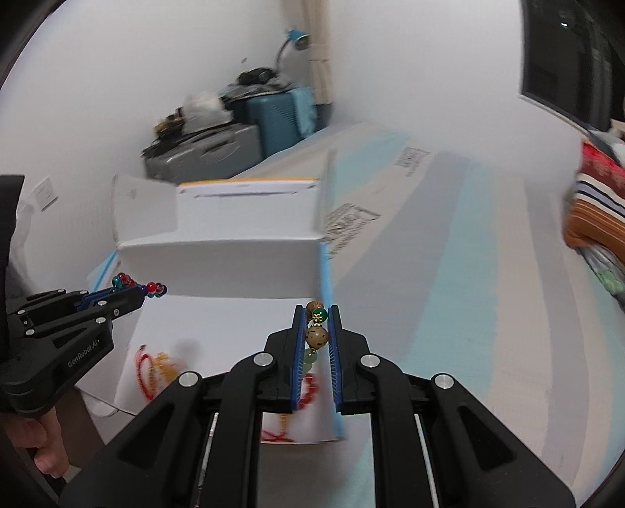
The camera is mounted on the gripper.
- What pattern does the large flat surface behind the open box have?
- It has wide stripes in pale blue, grey and off-white.
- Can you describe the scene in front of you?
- My gripper is holding a beaded bracelet in front of an open white box that has red and yellow beaded or corded pieces in it. Behind the box is a large striped bed surface, with suitcases and a blue lamp by the wall and a colourful cushion on the right. Another gripper on the left also has a string of beads, and a hand is visible below it.
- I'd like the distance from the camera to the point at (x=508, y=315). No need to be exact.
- 0.34 m
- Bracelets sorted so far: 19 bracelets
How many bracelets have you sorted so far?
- 19 bracelets
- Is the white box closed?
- No, its lid is open.
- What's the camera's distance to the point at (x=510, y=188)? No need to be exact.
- 0.74 m
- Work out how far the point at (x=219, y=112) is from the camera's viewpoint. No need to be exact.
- 0.75 m
